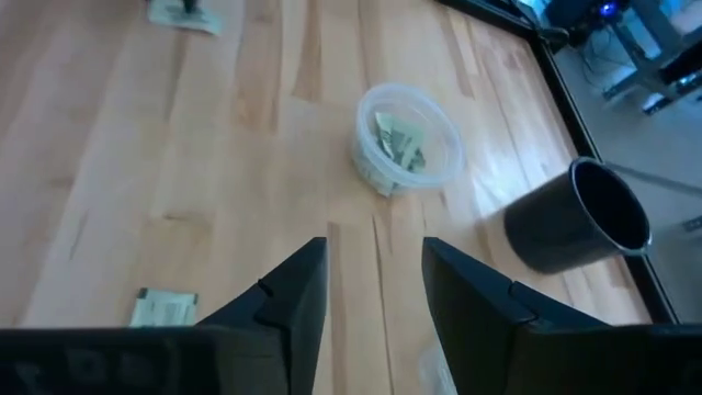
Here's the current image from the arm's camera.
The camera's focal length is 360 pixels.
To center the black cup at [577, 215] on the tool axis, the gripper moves 187 millimetres right and 68 millimetres down.
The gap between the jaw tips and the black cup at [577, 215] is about 273 millimetres.
